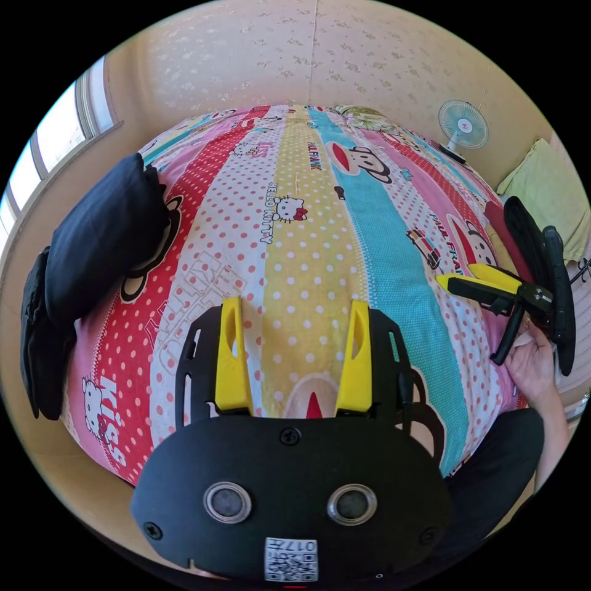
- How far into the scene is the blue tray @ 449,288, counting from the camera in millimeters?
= No blue tray visible
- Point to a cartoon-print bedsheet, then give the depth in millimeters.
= 308,246, 225 millimetres
